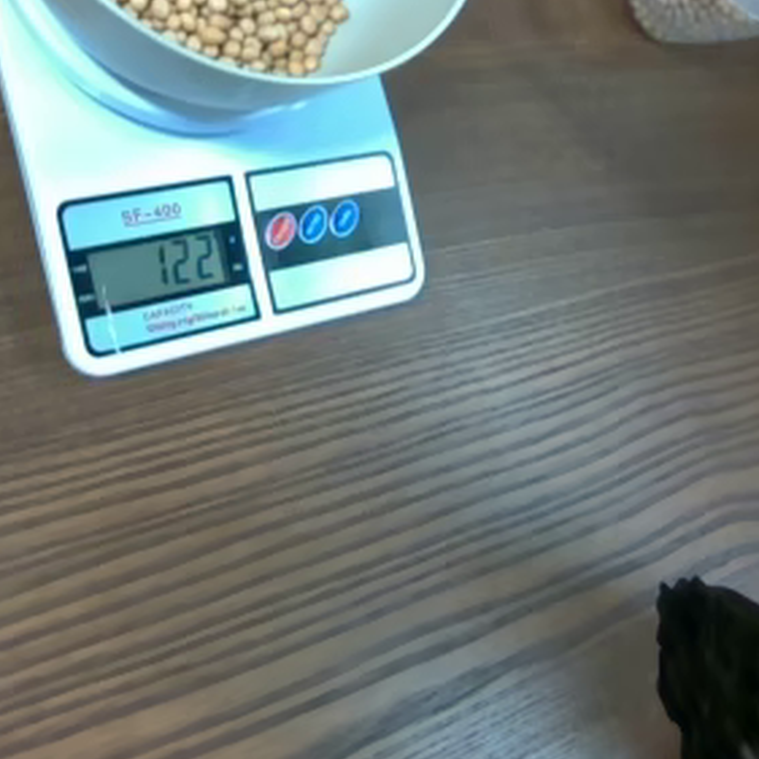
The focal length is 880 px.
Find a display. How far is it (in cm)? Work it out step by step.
Location: (168, 268)
Edge pixels: (95, 282), (224, 255)
Apparent span = sqrt((224 - 95)^2 + (282 - 255)^2) = 132 px
True span: about 4.9 cm
Distance = focal length * true span / apparent span = 880 * 4.9 / 132 = 32.7 cm
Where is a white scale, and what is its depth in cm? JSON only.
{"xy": [228, 228], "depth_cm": 32.8}
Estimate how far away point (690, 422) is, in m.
0.429
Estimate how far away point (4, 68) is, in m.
0.307
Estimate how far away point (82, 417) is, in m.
0.314
